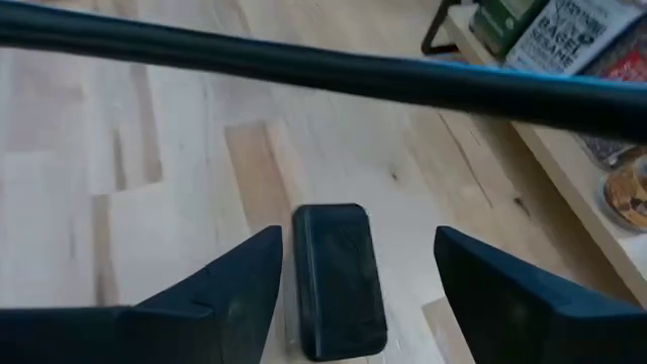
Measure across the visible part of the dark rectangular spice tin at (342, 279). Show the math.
Physical span ≈ 3.1 cm
Edges: (296, 285), (378, 276)
Span in pixels = sqrt((378 - 296)^2 + (285 - 276)^2) = 82 px
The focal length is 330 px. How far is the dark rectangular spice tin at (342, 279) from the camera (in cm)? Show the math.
Distance from the camera = focal length * physical span / span in pixels = 330 * 3.1 / 82 = 12.5 cm
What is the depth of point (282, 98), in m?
0.261
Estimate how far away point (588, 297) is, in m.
0.061
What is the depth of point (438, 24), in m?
0.289
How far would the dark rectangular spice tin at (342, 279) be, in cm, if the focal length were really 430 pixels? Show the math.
Distance from the camera = focal length * physical span / span in pixels = 430 * 3.1 / 82 = 16.3 cm
